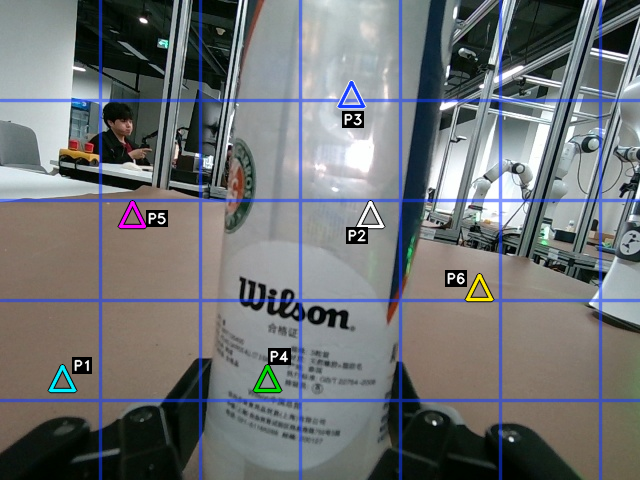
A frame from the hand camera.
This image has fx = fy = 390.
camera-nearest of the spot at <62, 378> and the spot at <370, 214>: The spot at <370, 214>
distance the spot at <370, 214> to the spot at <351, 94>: 4 cm
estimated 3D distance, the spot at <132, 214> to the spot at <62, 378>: 57 cm
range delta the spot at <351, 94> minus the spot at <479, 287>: -54 cm
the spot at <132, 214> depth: 72 cm
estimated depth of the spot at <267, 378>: 12 cm
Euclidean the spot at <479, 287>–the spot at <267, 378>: 60 cm
